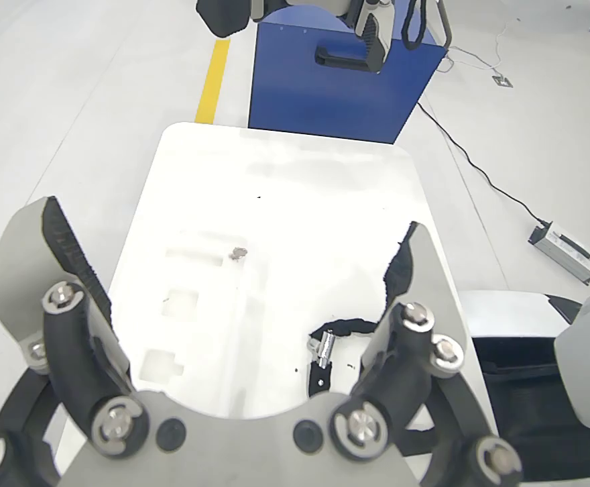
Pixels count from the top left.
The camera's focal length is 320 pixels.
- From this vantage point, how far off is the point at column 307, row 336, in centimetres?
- 52.5 centimetres
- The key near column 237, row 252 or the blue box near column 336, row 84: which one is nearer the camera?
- The key
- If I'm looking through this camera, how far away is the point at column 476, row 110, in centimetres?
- 211.3 centimetres
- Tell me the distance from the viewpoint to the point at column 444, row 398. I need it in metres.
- 0.086 metres
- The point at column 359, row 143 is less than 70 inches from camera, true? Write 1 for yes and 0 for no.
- 1
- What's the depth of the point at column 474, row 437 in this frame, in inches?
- 3.1 inches
